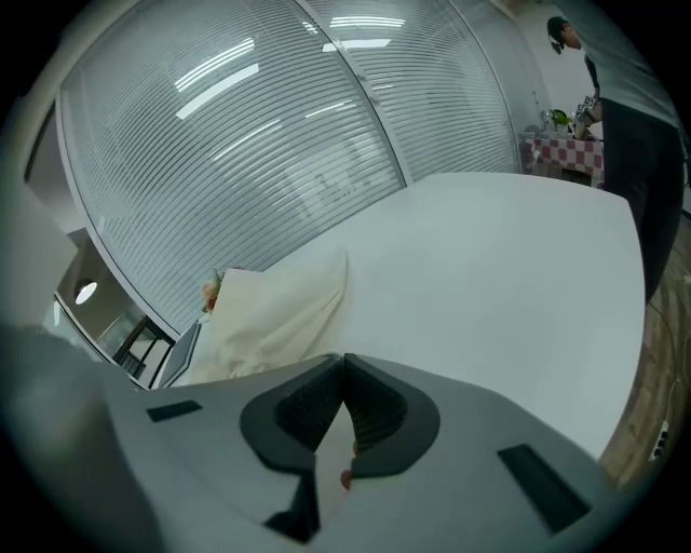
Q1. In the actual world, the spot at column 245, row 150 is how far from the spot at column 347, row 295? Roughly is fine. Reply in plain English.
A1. Estimated: 0.50 m.

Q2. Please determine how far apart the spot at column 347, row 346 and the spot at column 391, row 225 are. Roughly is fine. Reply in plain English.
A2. Estimated: 0.26 m.

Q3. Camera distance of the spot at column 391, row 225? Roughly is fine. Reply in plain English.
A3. Maybe 0.32 m.

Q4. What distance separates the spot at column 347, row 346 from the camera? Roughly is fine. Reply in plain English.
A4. I'd estimate 0.15 m.

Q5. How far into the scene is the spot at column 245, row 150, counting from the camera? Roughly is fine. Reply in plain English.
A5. The camera is 0.35 m from the spot at column 245, row 150.

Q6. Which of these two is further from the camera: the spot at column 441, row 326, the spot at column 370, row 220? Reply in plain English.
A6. The spot at column 370, row 220 is farther.

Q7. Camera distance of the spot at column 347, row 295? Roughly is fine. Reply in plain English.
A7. Looks like 0.21 m.

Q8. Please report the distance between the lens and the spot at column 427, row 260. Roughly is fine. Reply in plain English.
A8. It's about 0.19 m away.

